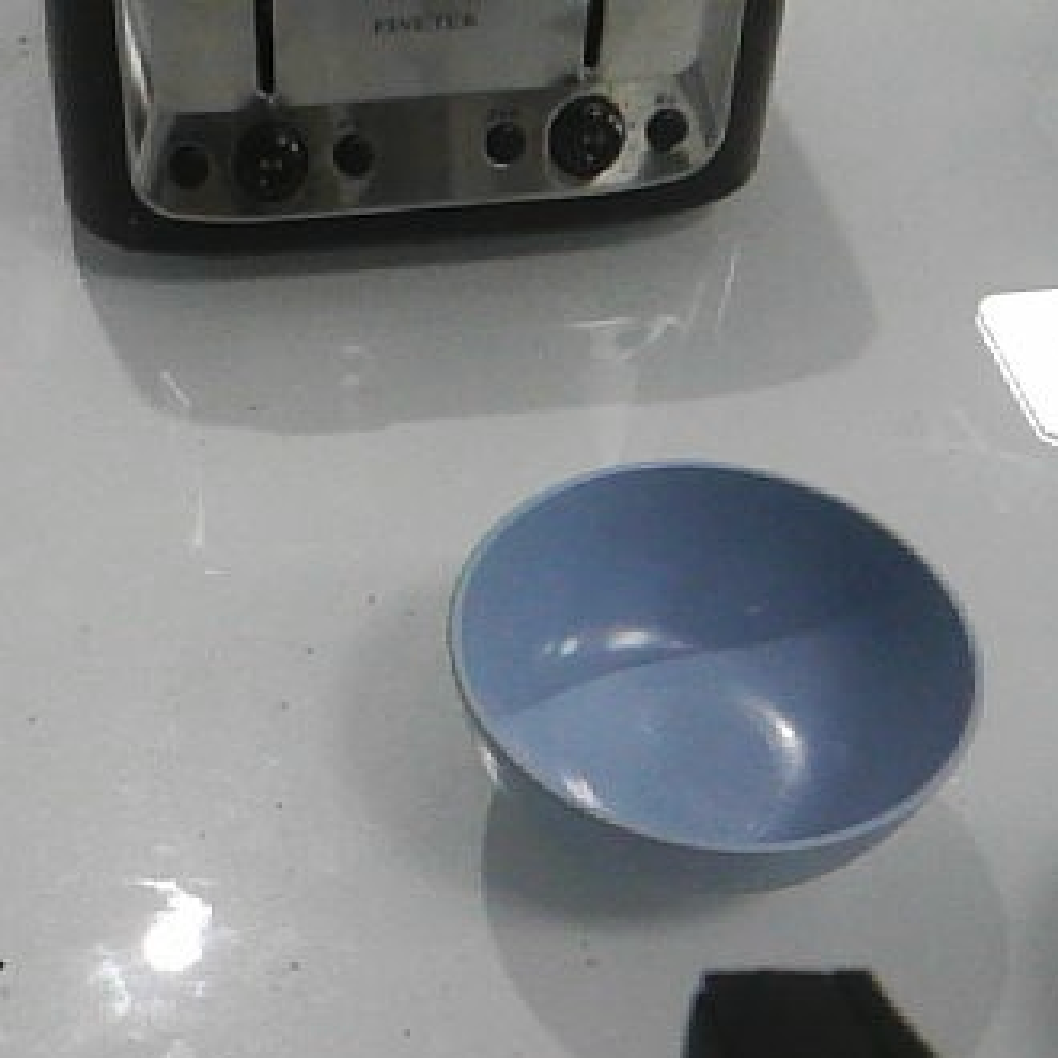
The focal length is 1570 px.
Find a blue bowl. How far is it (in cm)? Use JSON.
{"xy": [716, 674], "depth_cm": 46.0}
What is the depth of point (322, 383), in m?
0.562
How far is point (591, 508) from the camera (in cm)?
44.9
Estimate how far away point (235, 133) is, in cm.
56.5
